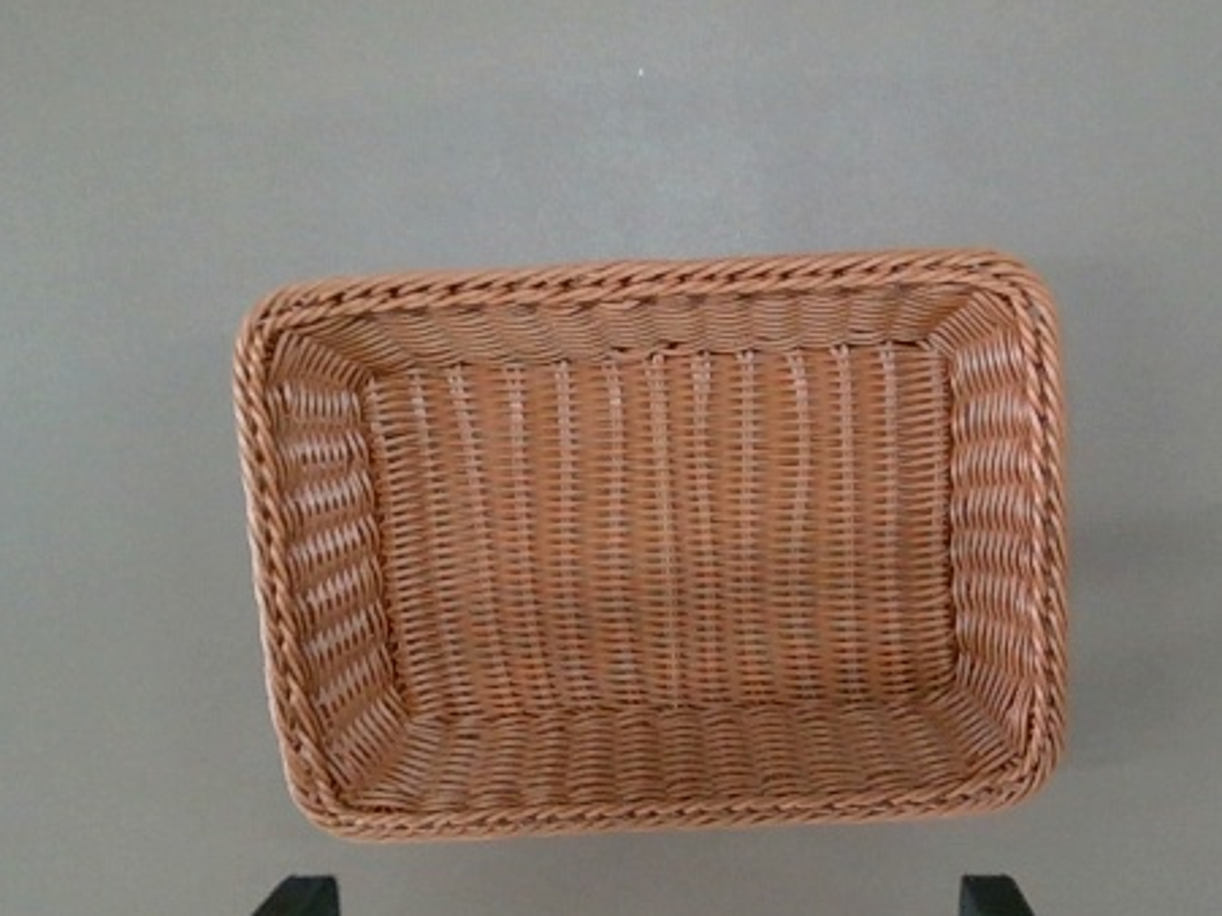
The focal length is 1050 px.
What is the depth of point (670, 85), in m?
0.48
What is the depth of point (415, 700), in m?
0.51
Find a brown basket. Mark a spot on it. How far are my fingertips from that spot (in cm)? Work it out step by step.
Where the fingertips would meet: pixel (652, 899), depth ≈ 16.4 cm
Brown basket: pixel (659, 543), depth ≈ 50.1 cm
Ahead = object depth - fingertip depth = 50.1 - 16.4 = 33.7 cm
Right of the fingertips ≈ -1.8 cm
Down from the fingertips ≈ -4.3 cm
Straight-line distance = sqrt(ahead^2 + right^2 + down^2) = sqrt(33.7^2 + (-1.8)^2 + (-4.3)^2) = 34.0 cm
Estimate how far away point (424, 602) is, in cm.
50.3
